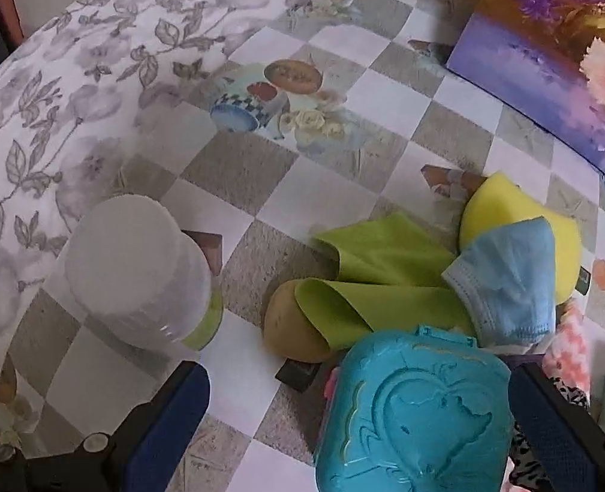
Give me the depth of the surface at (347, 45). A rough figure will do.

13 inches

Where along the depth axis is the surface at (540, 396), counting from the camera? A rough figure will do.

3 inches

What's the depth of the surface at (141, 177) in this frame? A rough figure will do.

10 inches

